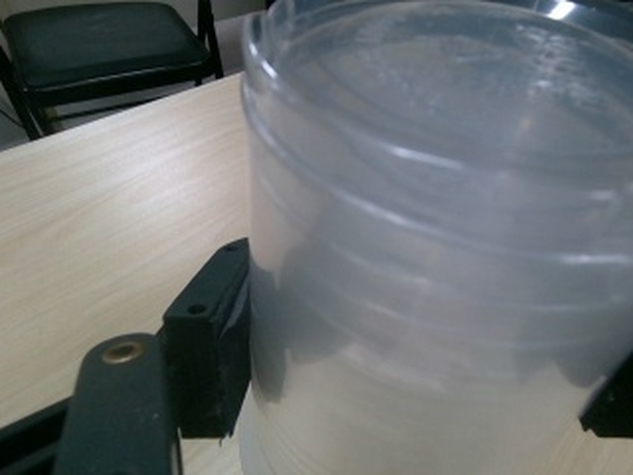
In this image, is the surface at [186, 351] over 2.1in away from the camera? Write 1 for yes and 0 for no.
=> 1
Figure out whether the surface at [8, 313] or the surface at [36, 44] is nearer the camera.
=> surface at [8, 313]
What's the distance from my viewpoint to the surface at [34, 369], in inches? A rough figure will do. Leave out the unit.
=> 9
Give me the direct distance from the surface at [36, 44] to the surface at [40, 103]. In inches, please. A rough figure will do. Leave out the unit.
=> 7
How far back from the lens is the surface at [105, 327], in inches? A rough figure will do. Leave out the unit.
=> 9
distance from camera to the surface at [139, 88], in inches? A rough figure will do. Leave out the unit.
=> 38
